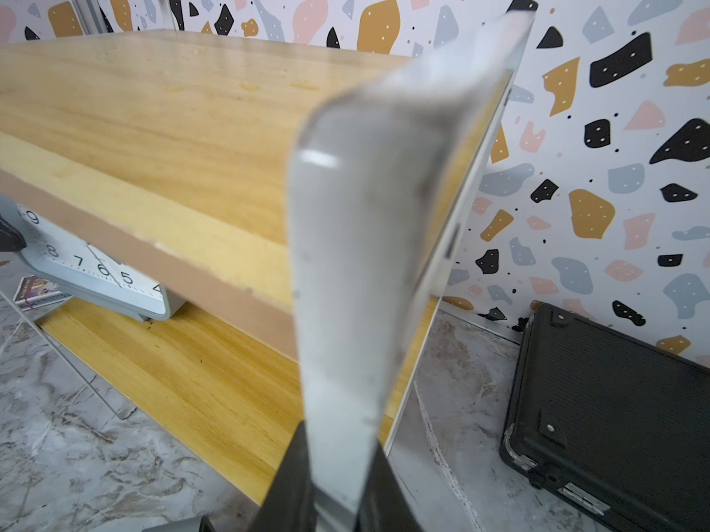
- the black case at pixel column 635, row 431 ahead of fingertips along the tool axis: 5.3 inches.
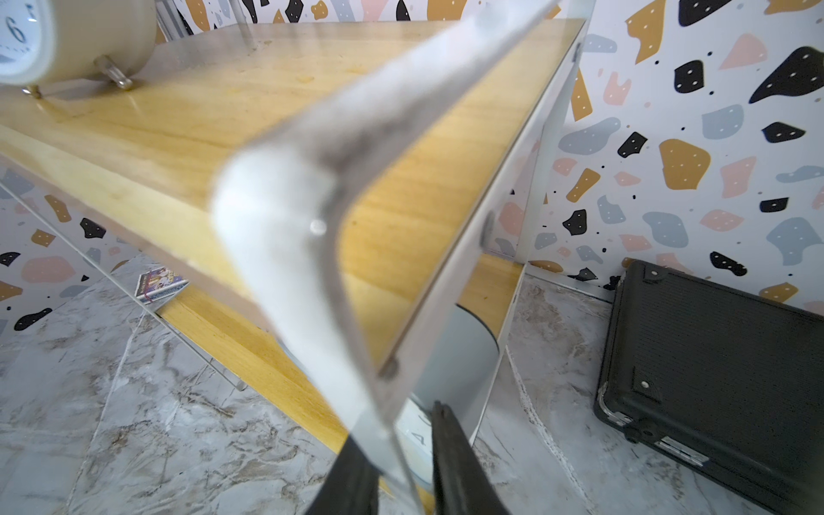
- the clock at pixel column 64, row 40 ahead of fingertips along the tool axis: 3.5 inches.
